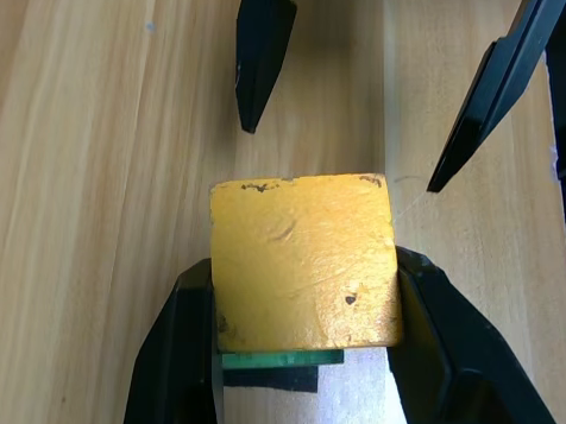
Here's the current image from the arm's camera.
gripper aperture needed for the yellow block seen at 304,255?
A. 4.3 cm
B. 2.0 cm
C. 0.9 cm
A. 4.3 cm
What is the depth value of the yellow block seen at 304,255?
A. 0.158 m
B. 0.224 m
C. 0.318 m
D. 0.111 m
D. 0.111 m
